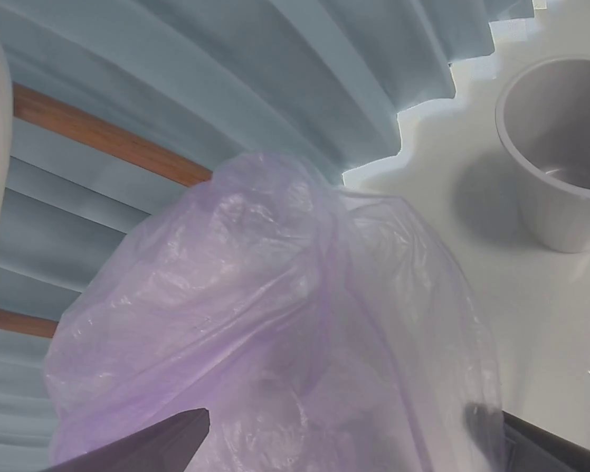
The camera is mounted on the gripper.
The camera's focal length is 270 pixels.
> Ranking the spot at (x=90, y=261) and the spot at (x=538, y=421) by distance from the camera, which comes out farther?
the spot at (x=90, y=261)
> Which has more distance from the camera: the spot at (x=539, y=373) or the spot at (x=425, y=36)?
the spot at (x=425, y=36)
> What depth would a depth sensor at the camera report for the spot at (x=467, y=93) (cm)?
~56.4cm
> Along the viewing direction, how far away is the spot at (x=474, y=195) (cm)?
~47.8cm
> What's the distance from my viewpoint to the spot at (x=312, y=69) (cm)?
~44.8cm
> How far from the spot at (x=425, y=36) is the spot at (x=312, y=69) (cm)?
~24.3cm
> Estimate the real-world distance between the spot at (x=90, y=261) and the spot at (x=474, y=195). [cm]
~73.5cm
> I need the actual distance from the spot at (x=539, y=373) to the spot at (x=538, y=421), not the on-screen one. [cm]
~7.9cm
